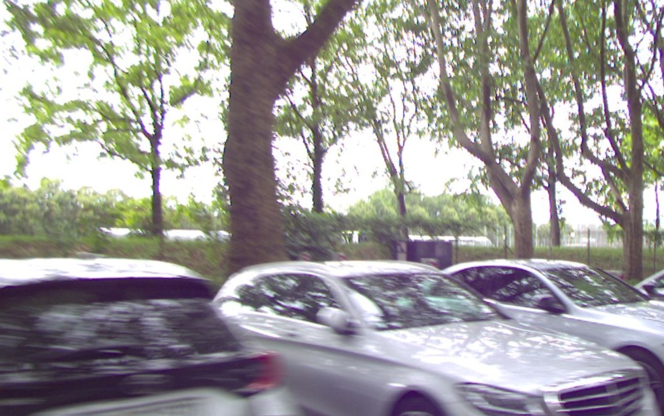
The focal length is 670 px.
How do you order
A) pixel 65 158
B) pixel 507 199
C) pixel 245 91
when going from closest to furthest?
pixel 245 91, pixel 507 199, pixel 65 158

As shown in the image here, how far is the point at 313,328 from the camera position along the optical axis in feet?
16.8

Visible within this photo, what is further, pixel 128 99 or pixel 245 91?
pixel 128 99

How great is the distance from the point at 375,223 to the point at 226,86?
1181cm

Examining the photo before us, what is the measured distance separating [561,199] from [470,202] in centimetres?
703

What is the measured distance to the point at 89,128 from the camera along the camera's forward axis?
23.4 metres

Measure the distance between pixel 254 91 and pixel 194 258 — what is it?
4.84 metres

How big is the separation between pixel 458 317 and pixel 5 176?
25.2m

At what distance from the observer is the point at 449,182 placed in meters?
47.0

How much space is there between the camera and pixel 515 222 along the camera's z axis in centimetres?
2231

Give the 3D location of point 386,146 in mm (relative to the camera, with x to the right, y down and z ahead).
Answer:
(2907, -3088, 35163)

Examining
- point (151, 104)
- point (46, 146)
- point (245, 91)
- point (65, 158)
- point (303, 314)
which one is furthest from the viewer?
point (65, 158)

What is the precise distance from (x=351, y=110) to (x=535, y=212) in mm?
13968

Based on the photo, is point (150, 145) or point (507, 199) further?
point (150, 145)

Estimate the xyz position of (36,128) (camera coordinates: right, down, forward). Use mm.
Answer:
(-10132, -2579, 24361)

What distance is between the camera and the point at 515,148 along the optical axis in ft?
155

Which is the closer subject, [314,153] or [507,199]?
[507,199]

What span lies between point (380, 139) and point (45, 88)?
1478 centimetres

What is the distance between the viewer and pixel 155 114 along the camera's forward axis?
27146 mm

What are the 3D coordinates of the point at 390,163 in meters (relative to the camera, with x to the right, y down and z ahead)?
(3.09, -2.24, 34.86)

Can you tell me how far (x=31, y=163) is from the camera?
89.2 ft

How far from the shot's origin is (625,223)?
2635 cm

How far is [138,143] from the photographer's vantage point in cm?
2593
